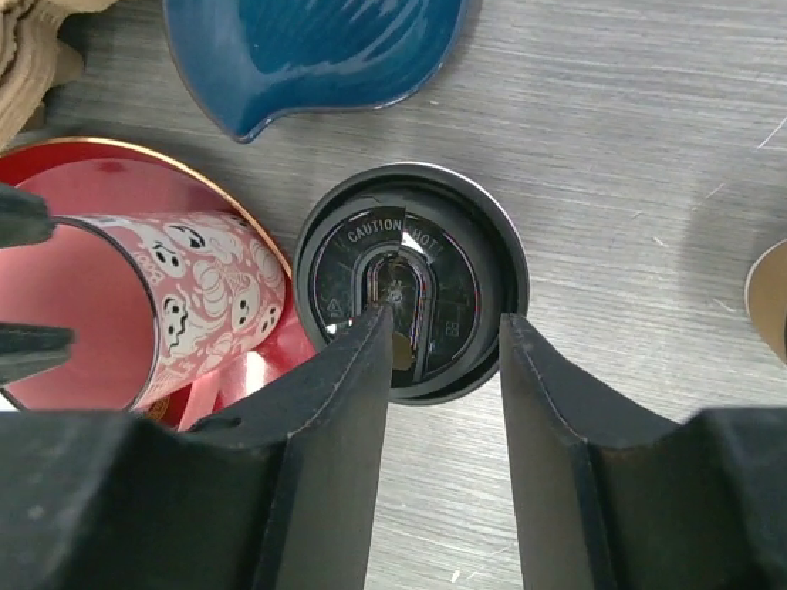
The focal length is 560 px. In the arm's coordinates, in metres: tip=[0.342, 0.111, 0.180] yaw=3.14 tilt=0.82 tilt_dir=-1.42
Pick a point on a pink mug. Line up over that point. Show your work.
Pink mug: at (165, 295)
Going straight down, the gripper lands at: (464, 306)
Error right in the picture ≈ -0.121 m
Error up in the picture ≈ -0.001 m
Picture right, in the arm's axes = (cos(yaw), sin(yaw)) = (cos(3.14), sin(3.14)) = (-1.000, 0.002)
Picture up, in the arm's axes = (-sin(yaw), cos(yaw)) = (-0.002, -1.000)
Move = error right × picture right + error up × picture up = -0.121 × (-1.000, 0.002) + (-0.001) × (-0.002, -1.000) = (0.121, 0.001) m
New position = tip + move = (0.342, 0.111) + (0.121, 0.001) = (0.463, 0.112) m
Length of the move = √(0.121² + 0.001²) = 0.121 m
Lined up before the move (within 0.02 m)? 0.121 ≥ 0.02, so no
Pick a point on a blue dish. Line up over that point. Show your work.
Blue dish: at (296, 14)
Going straight down, the gripper lands at: (464, 306)
Error right in the picture ≈ -0.108 m
Error up in the picture ≈ 0.140 m
Picture right, in the arm's axes = (cos(yaw), sin(yaw)) = (cos(3.14), sin(3.14)) = (-1.000, 0.002)
Picture up, in the arm's axes = (-sin(yaw), cos(yaw)) = (-0.002, -1.000)
Move = error right × picture right + error up × picture up = -0.108 × (-1.000, 0.002) + 0.140 × (-0.002, -1.000) = (0.108, -0.140) m
New position = tip + move = (0.342, 0.111) + (0.108, -0.140) = (0.450, -0.029) m
Length of the move = √(0.108² + (-0.140)²) = 0.177 m
Lined up before the move (within 0.02 m)? 0.177 ≥ 0.02, so no
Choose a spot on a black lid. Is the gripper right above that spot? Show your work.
Black lid: at (405, 235)
Going straight down, the gripper lands at: (464, 306)
Error right in the picture ≈ -0.020 m
Error up in the picture ≈ 0.023 m
Picture right, in the arm's axes = (cos(yaw), sin(yaw)) = (cos(3.14), sin(3.14)) = (-1.000, 0.002)
Picture up, in the arm's axes = (-sin(yaw), cos(yaw)) = (-0.002, -1.000)
Move = error right × picture right + error up × picture up = -0.020 × (-1.000, 0.002) + 0.023 × (-0.002, -1.000) = (0.020, -0.023) m
New position = tip + move = (0.342, 0.111) + (0.020, -0.023) = (0.362, 0.088) m
Length of the move = √(0.020² + (-0.023)²) = 0.030 m
Lined up (within 0.02 m)? 0.030 ≥ 0.02, so no
